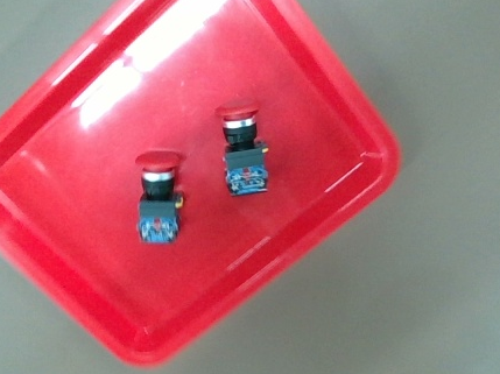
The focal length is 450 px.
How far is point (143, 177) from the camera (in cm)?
38.7
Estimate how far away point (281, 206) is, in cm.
42.8
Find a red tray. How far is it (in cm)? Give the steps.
Position in the image: (81, 204)
Opposite edges: (46, 293), (317, 31)
Size in pixels = sqrt((317 - 46)^2 + (293 - 31)^2) = 377 px
True size: about 32.9 cm
Depth = focal length * true size / size in pixels = 450 * 32.9 / 377 = 39.3 cm
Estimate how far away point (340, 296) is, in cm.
46.1
